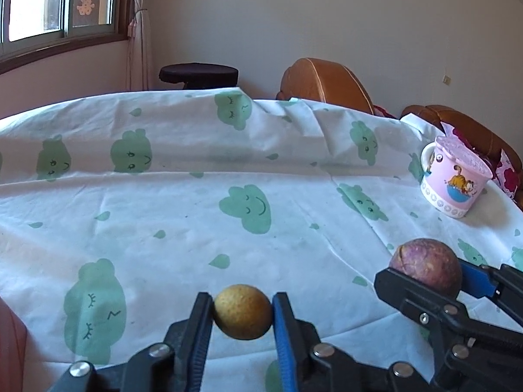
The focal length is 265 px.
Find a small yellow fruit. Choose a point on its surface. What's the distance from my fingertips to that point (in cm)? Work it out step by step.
Where the fingertips would meet: pixel (241, 302), depth ≈ 13.1 cm
Small yellow fruit: pixel (243, 312), depth ≈ 10.6 cm
Forward = object depth - fingertip depth = 10.6 - 13.1 = -2.5 cm
Right of the fingertips ≈ 0.1 cm
Down from the fingertips ≈ -0.2 cm
Total distance = √(forward² + right² + down²) = √((-2.5)² + 0.1² + (-0.2)²) = 2.5 cm
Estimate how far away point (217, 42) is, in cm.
183.3
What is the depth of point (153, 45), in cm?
182.0
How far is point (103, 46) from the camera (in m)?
1.32
